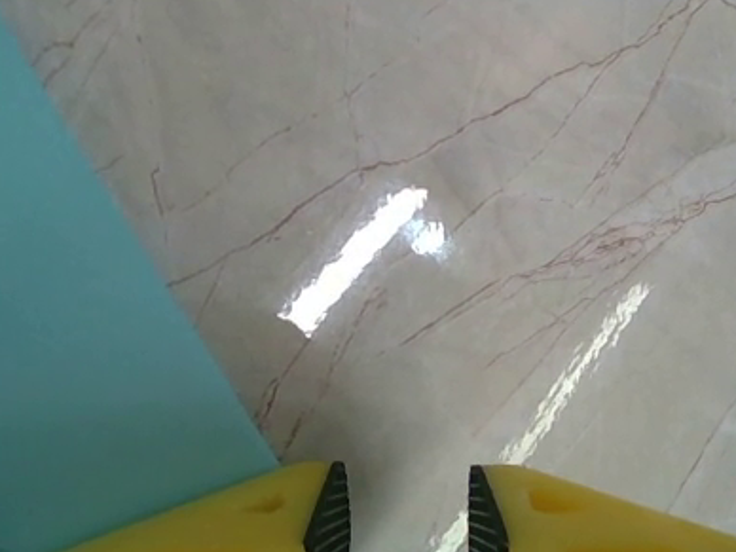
[INFO] lens-to-point at (560,57) distance (cm): 10.8
[INFO] farthest of the point at (554,537) and the point at (448,361): point at (448,361)
[INFO] Distance (the point at (554,537), the point at (475,458)) (cm): 4.1
[INFO] distance camera to the point at (173,346) (cm): 8.4
[INFO] which farther the point at (243,243) vs the point at (475,458): point at (475,458)
[INFO] the point at (10,10) depth (from camera) (cm): 7.0
